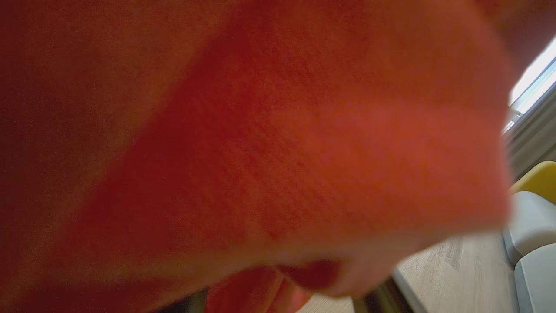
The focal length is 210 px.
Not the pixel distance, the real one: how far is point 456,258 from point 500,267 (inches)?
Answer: 14.4
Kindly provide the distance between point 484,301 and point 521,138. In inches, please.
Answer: 100.1
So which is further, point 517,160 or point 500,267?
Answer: point 517,160
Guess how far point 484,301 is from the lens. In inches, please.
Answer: 34.5
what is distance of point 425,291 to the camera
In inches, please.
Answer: 31.8
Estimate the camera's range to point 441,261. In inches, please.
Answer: 39.2
